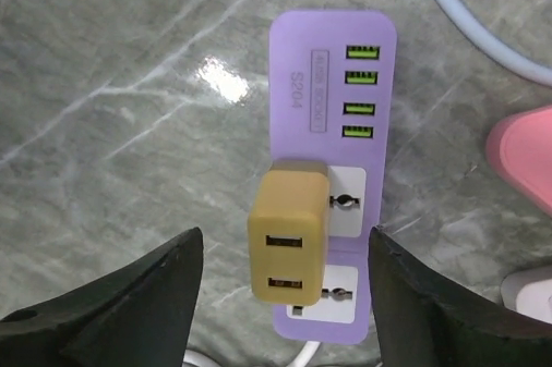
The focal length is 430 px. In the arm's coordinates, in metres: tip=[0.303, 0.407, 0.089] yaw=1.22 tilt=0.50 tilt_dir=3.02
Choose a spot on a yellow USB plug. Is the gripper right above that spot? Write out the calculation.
Yellow USB plug: at (288, 218)
Where the gripper would land: (283, 239)
Gap right in the picture ≈ 0.003 m
Gap up in the picture ≈ 0.010 m
Picture right, in the arm's axes = (cos(yaw), sin(yaw)) = (cos(1.22), sin(1.22)) = (0.344, 0.939)
Picture up, in the arm's axes = (-sin(yaw), cos(yaw)) = (-0.939, 0.344)
Move = gap right * picture right + gap up * picture up = 0.003 * (0.344, 0.939) + 0.010 * (-0.939, 0.344) = (-0.008, 0.006) m
New position = tip + move = (0.303, 0.407) + (-0.008, 0.006) = (0.295, 0.413) m
Length of the move = sqrt((-0.008)^2 + 0.006^2) = 0.010 m
Lined up (within 0.02 m)? 0.010 < 0.02, so yes
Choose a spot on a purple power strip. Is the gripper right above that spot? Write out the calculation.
Purple power strip: at (308, 40)
Where the gripper would land: (283, 239)
Gap right in the picture ≈ 0.004 m
Gap up in the picture ≈ 0.063 m
Picture right, in the arm's axes = (cos(yaw), sin(yaw)) = (cos(1.22), sin(1.22)) = (0.344, 0.939)
Picture up, in the arm's axes = (-sin(yaw), cos(yaw)) = (-0.939, 0.344)
Move = gap right * picture right + gap up * picture up = 0.004 * (0.344, 0.939) + 0.063 * (-0.939, 0.344) = (-0.058, 0.025) m
New position = tip + move = (0.303, 0.407) + (-0.058, 0.025) = (0.245, 0.432) m
Length of the move = sqrt((-0.058)^2 + 0.025^2) = 0.063 m
Lined up (within 0.02 m)? 0.063 >= 0.02, so no
